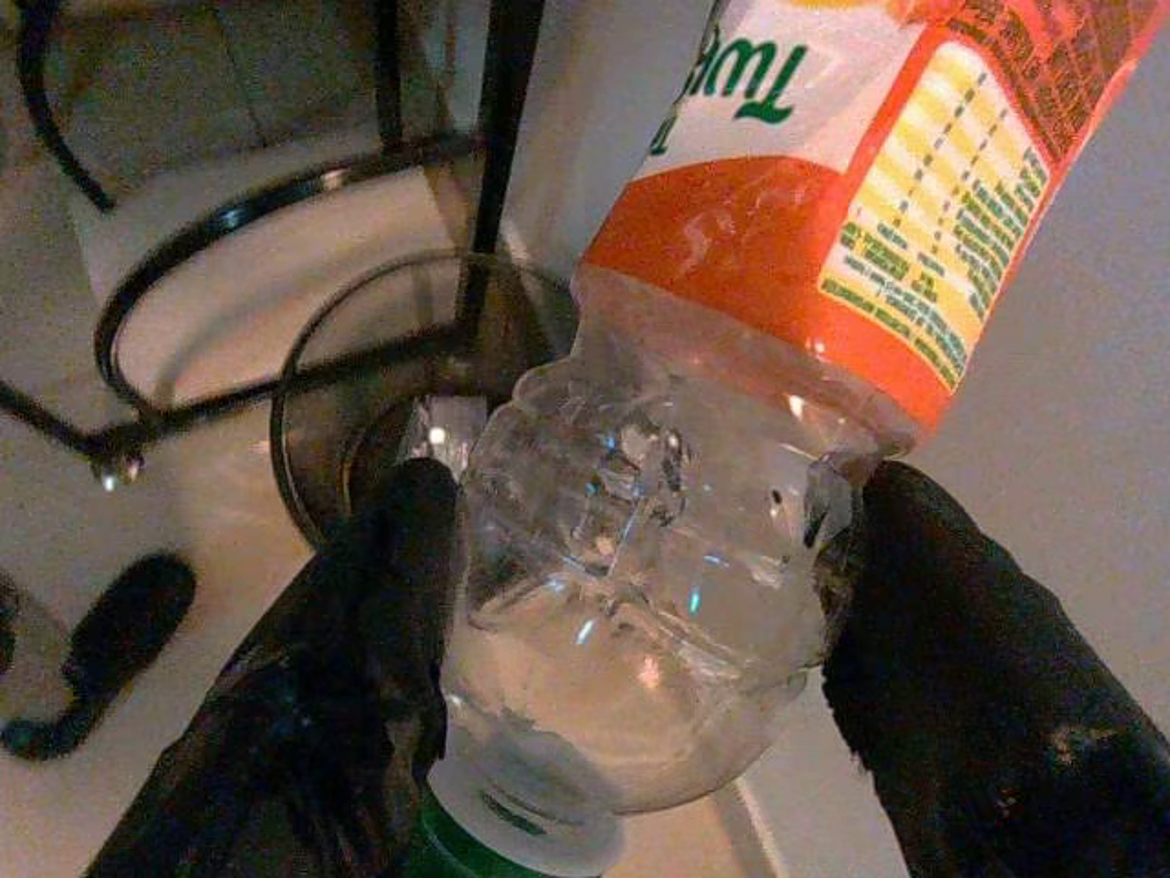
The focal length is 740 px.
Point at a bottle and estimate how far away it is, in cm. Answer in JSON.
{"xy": [790, 282], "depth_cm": 7.2}
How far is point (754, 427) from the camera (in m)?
0.08
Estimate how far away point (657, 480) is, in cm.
8.2
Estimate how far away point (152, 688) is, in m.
0.63
